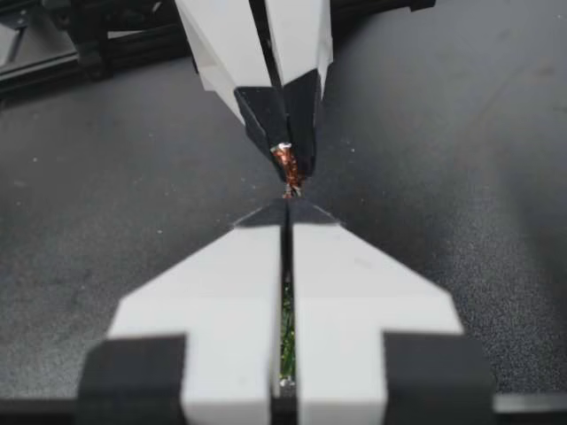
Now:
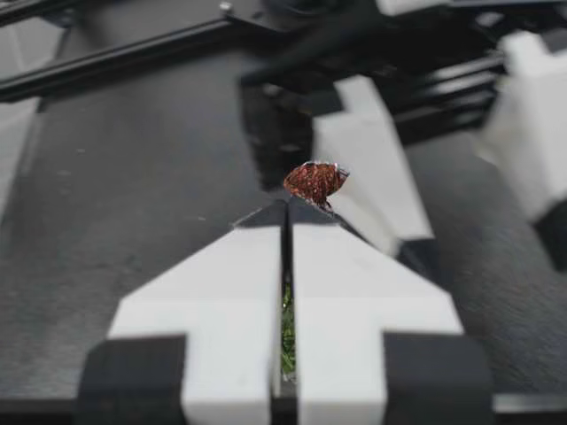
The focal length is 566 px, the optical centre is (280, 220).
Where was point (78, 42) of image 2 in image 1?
[33, 45]
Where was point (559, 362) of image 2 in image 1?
[517, 378]
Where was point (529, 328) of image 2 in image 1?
[488, 344]
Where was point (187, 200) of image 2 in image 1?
[146, 212]
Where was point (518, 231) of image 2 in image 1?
[478, 245]
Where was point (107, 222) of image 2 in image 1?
[63, 236]
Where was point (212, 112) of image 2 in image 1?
[171, 121]
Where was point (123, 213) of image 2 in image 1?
[80, 226]
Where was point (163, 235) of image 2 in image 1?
[121, 249]
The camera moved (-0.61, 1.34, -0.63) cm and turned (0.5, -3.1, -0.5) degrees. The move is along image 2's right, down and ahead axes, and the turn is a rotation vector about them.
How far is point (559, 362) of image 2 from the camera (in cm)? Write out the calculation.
Same point in image 1: (517, 378)
Lens distortion: small
With the camera's turn undone = (517, 378) rotated by (-0.5, 3.1, 0.5) degrees = (553, 390)
Shift in y = 390 - 362 = 28 px
Pixels from centre = 390 - 220 = 170 px
Depth = (focal length * move down - pixels from centre * move ahead) / shift = (566 * 1.34 - 170 * (-0.63)) / 28 = (758.44 - (-107.1)) / 28 = 865.54 / 28 = 30.9 cm
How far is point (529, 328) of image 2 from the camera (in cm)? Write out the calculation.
Same point in image 1: (488, 344)
Lens distortion: small
With the camera's turn undone = (488, 344) rotated by (-0.5, 3.1, 0.5) degrees = (523, 354)
Shift in y = 354 - 328 = 26 px
Pixels from centre = 354 - 220 = 134 px
Depth = (focal length * move down - pixels from centre * move ahead) / shift = (566 * 1.34 - 134 * (-0.63)) / 26 = (758.44 - (-84.42)) / 26 = 842.86 / 26 = 32.4 cm
